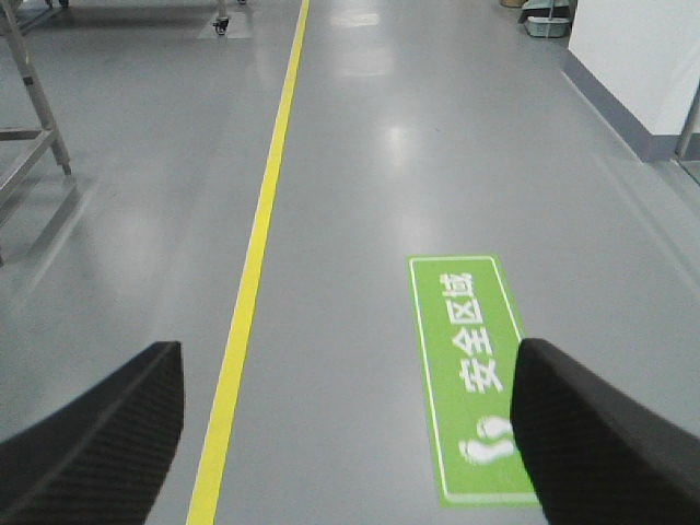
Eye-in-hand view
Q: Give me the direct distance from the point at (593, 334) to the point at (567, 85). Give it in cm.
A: Roughly 174cm.
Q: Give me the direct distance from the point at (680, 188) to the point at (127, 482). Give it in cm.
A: Roughly 231cm.
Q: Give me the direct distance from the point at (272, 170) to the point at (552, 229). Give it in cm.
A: Roughly 108cm.
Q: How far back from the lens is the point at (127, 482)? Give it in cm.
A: Roughly 9cm.
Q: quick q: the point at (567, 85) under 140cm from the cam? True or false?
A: False.
